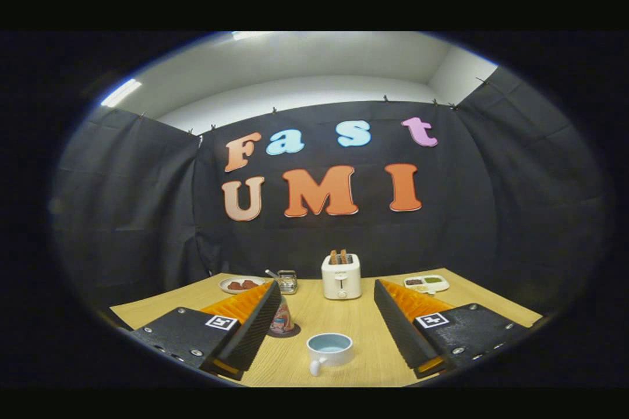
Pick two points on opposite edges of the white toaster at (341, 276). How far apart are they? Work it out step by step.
Actual size ≈ 13.1 cm
Edge pixels: (322, 278), (360, 275)
Size in the image = √((360 - 322)² + (278 - 275)²) = 38 px
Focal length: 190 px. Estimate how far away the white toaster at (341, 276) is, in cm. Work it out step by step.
Depth = focal length × actual size / size in the image = 190 × 13.1 / 38 = 65.5 cm
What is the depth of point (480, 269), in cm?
83.3
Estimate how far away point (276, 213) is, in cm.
111.8
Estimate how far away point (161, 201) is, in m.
1.047
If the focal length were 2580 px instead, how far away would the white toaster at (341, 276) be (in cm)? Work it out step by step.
Depth = focal length × actual size / size in the image = 2580 × 13.1 / 38 = 889.4 cm
